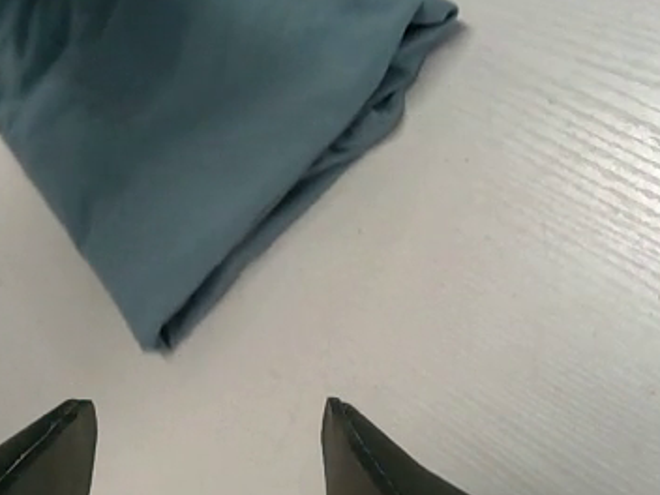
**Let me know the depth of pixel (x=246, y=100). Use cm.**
38.1

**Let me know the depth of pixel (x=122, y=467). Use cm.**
41.2

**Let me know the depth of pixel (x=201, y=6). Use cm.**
39.1

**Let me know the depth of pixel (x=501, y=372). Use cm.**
31.5

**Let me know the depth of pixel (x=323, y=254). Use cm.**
36.5

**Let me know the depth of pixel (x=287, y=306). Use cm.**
37.2

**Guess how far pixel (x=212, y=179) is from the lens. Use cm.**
38.5

